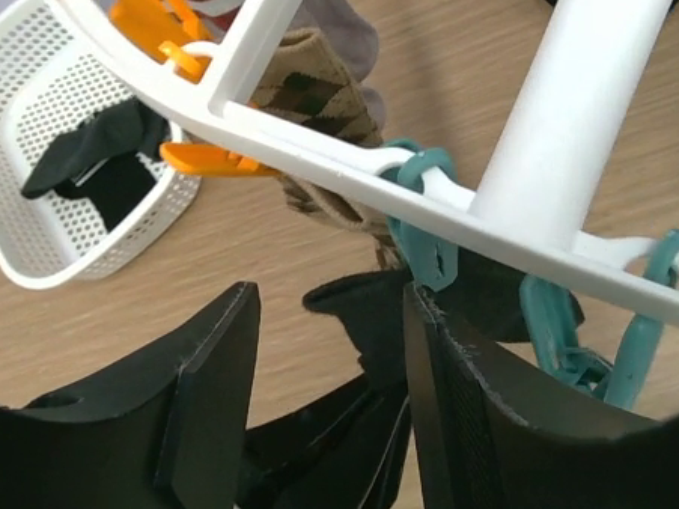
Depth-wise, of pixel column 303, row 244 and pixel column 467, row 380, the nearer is pixel column 467, row 380.
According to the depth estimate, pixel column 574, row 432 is 64mm from the camera.
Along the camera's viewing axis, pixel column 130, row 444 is 63mm out.
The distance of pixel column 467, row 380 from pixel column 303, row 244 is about 506mm.
